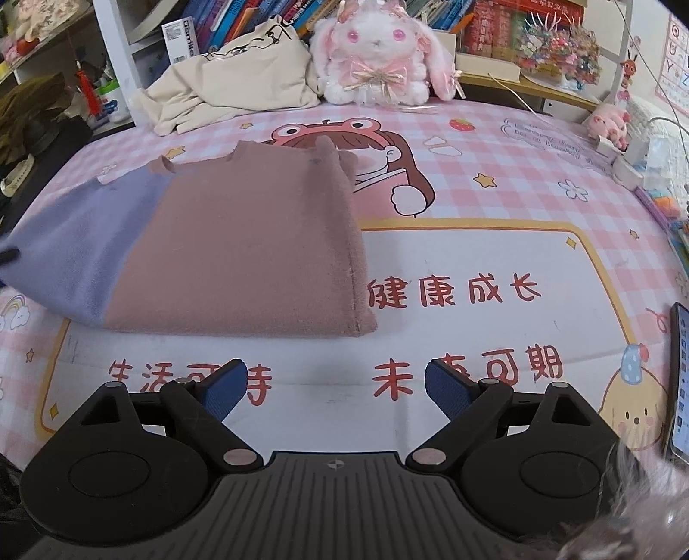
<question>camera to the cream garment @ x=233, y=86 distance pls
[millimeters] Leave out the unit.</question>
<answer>418</answer>
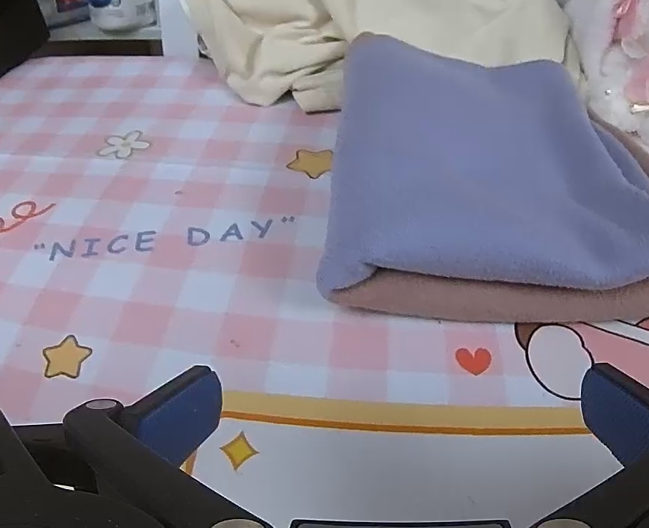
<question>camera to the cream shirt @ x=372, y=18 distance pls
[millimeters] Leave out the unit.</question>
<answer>419</answer>
